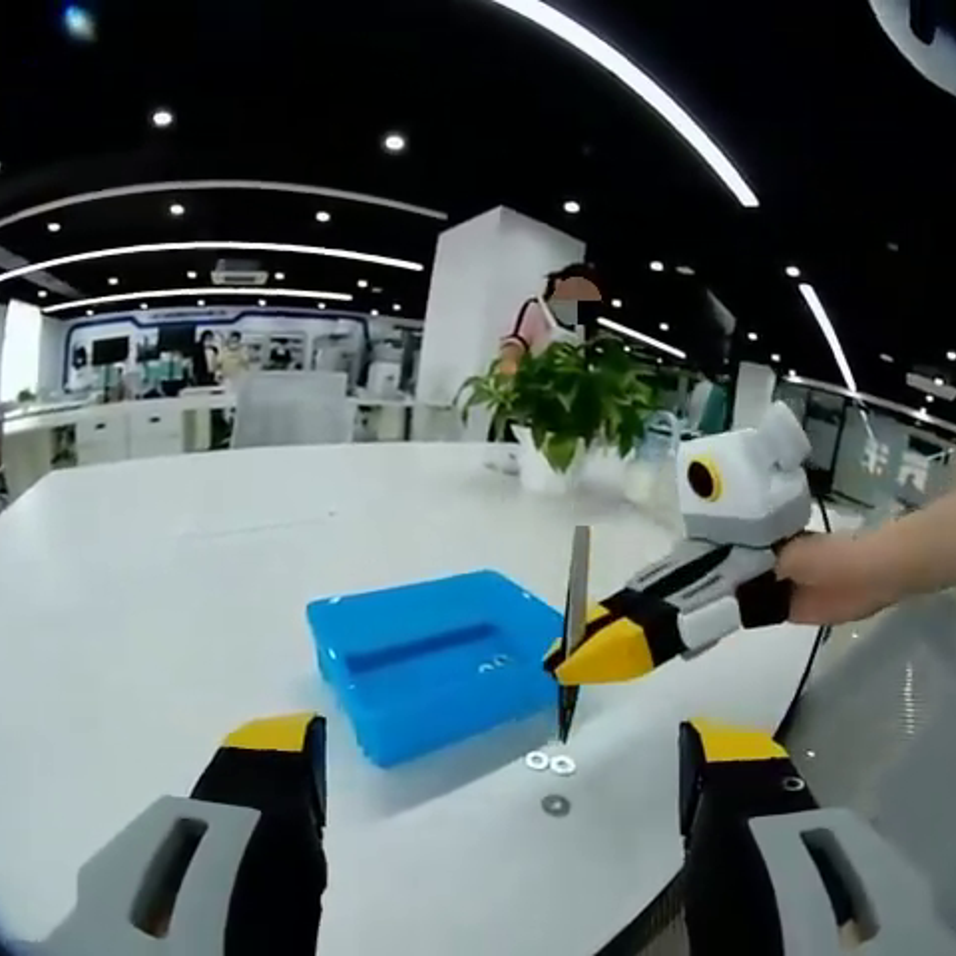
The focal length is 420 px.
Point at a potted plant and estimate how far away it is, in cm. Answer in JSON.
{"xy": [574, 399], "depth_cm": 74.0}
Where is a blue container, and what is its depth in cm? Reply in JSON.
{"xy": [433, 662], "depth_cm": 30.8}
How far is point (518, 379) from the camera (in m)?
0.79
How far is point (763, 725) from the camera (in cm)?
26.4
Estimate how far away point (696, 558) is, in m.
0.24
